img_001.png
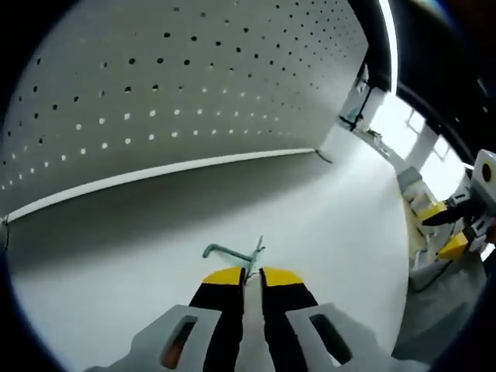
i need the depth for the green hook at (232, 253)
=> ~0.132 m.
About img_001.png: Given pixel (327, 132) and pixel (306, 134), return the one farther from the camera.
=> Pixel (327, 132).
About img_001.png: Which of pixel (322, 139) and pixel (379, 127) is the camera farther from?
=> Pixel (379, 127).
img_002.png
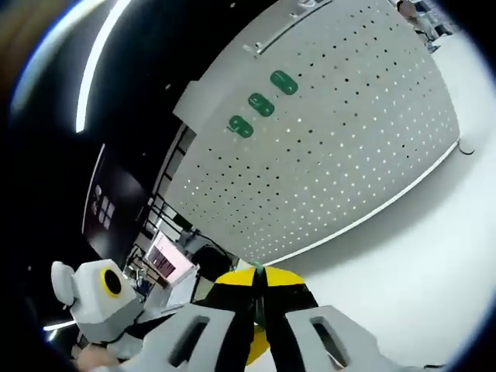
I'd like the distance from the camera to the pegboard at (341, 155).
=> ~0.249 m.
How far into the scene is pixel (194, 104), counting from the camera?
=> ~2.543 m.
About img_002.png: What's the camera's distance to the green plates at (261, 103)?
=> ~0.233 m.
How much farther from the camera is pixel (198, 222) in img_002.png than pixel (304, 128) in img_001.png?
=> 0.128 m.
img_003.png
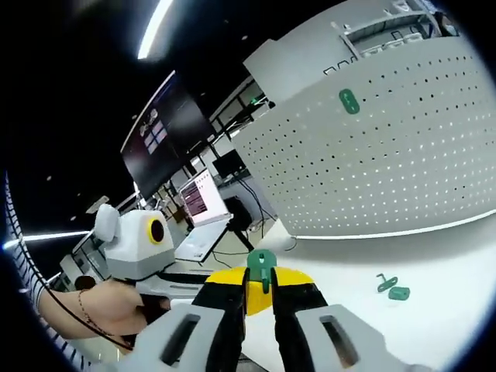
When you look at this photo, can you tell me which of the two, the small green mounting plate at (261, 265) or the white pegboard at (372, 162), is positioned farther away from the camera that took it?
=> The white pegboard.
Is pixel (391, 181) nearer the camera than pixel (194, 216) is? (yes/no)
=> Yes.
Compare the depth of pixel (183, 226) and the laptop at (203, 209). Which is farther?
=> Pixel (183, 226).
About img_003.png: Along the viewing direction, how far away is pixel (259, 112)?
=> ~3.706 m.
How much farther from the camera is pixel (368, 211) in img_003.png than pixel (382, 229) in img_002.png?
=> 0.050 m.
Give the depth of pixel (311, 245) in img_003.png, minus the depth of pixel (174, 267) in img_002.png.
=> -0.214 m.
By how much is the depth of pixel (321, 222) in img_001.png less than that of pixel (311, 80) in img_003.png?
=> 1.871 m.
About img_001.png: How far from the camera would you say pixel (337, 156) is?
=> ~0.484 m.
